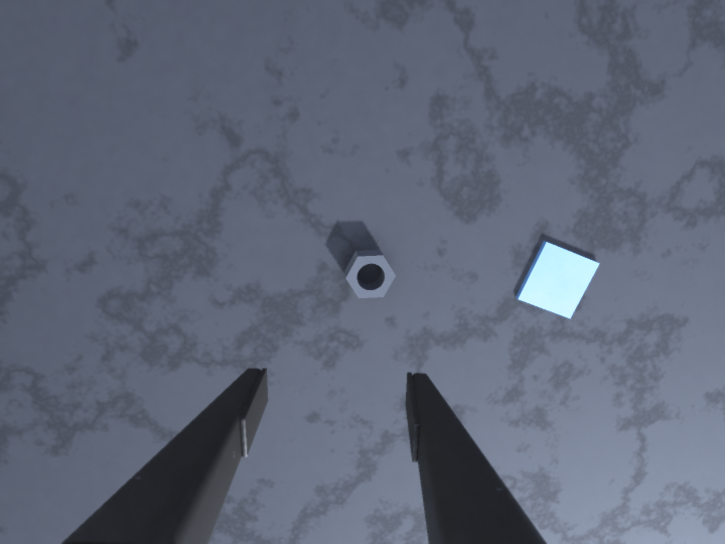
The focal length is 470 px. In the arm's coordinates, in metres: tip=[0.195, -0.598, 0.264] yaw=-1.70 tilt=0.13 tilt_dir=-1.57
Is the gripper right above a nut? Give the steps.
Nut: pixel (376, 285)
Where the gripper would land: (322, 252)
Gap right in the image ≈ 0.040 m
Gap up in the image ≈ -0.023 m
Image right, in the arm's axes = (cos(yaw), sin(yaw)) = (cos(-1.70), sin(-1.70)) = (-0.129, -0.992)
Image up, in the arm's axes = (-sin(yaw), cos(yaw)) = (0.992, -0.129)
Move = gap right × image right + gap up × image up = 0.040 × (-0.129, -0.992) + (-0.023) × (0.992, -0.129) = (-0.028, -0.037) m
New position = tip + move = (0.195, -0.598) + (-0.028, -0.037) = (0.167, -0.635) m
Length of the move = √((-0.028)² + (-0.037)²) = 0.046 m
Lined up (within 0.02 m)? 0.046 ≥ 0.02, so no
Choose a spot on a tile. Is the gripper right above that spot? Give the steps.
Tile: pixel (557, 279)
Where the gripper would land: (322, 252)
Gap right in the image ≈ 0.186 m
Gap up in the image ≈ -0.021 m
Image right, in the arm's axes = (cos(yaw), sin(yaw)) = (cos(-1.70), sin(-1.70)) = (-0.129, -0.992)
Image up, in the arm's axes = (-sin(yaw), cos(yaw)) = (0.992, -0.129)
Move = gap right × image right + gap up × image up = 0.186 × (-0.129, -0.992) + (-0.021) × (0.992, -0.129) = (-0.045, -0.182) m
New position = tip + move = (0.195, -0.598) + (-0.045, -0.182) = (0.150, -0.780) m
Length of the move = √((-0.045)² + (-0.182)²) = 0.187 m
Lined up (within 0.02 m)? 0.187 ≥ 0.02, so no
